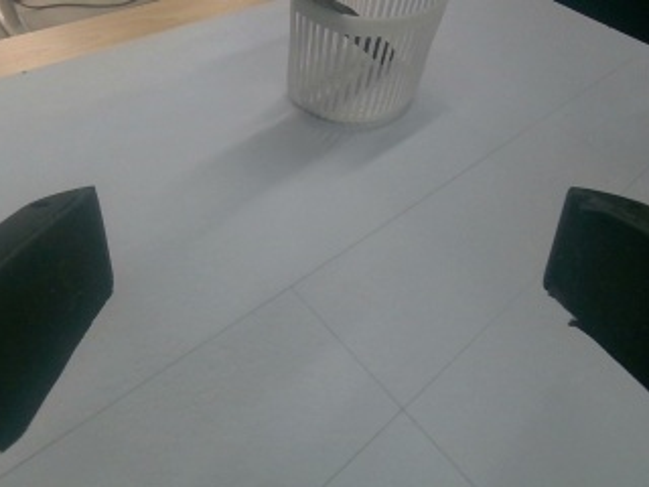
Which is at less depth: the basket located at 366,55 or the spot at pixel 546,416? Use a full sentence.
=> In this photo, of the basket located at 366,55 and the spot at pixel 546,416, the one closer to the camera is the spot at pixel 546,416.
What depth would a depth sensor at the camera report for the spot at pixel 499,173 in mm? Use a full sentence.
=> Looking through the camera, the spot at pixel 499,173 is about 356 mm away.
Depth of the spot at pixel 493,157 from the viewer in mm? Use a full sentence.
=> The spot at pixel 493,157 sits 368 mm from the camera.
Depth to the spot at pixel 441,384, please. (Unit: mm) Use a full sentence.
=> Along the camera's viewing axis, the spot at pixel 441,384 is 242 mm out.
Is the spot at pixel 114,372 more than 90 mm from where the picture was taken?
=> yes
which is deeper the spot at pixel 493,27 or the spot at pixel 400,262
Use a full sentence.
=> Looking at the spot at pixel 493,27 and the spot at pixel 400,262, the one further back is the spot at pixel 493,27.
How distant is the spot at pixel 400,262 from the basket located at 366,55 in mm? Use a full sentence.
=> The estimated distance from the spot at pixel 400,262 to the basket located at 366,55 is 147 mm.
